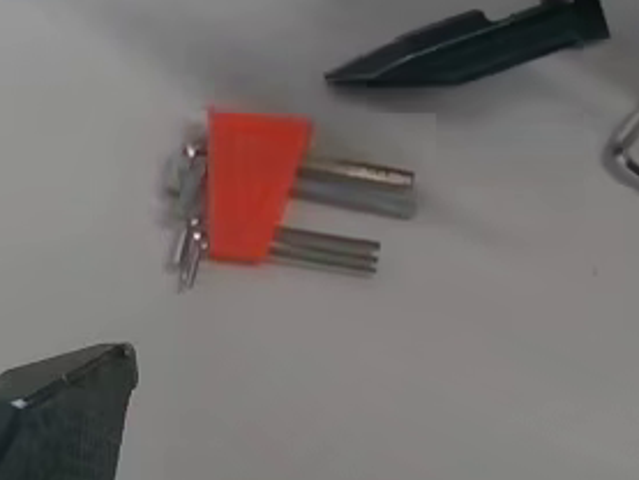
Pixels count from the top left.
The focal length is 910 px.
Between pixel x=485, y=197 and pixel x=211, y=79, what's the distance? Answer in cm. They're about 9.0 cm apart.
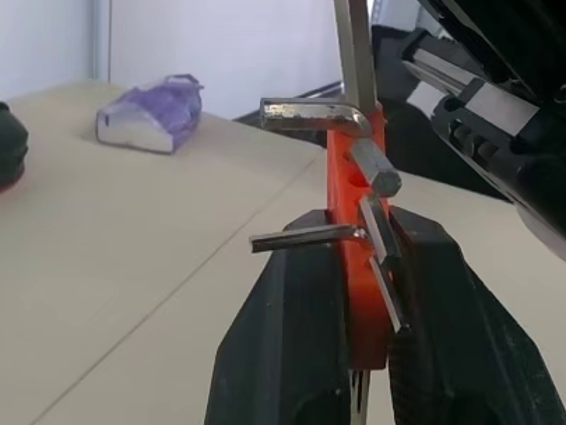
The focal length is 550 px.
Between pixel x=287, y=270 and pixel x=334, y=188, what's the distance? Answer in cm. They're about 2.4 cm apart.
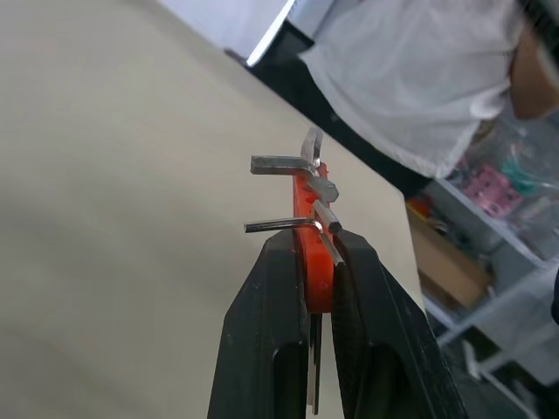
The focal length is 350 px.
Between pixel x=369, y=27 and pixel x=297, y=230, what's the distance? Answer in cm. They're about 68.9 cm apart.
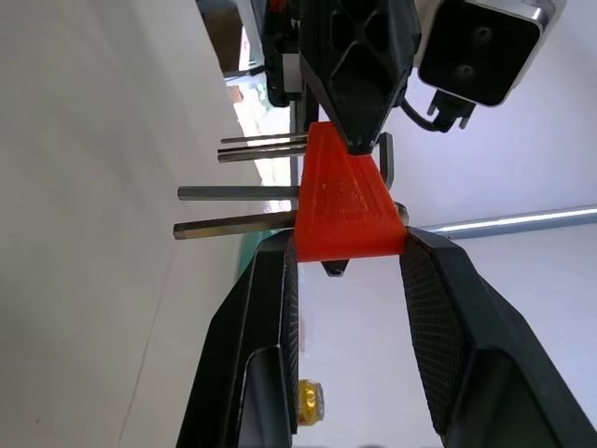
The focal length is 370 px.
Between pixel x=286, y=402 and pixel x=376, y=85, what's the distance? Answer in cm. They're about 7.2 cm apart.
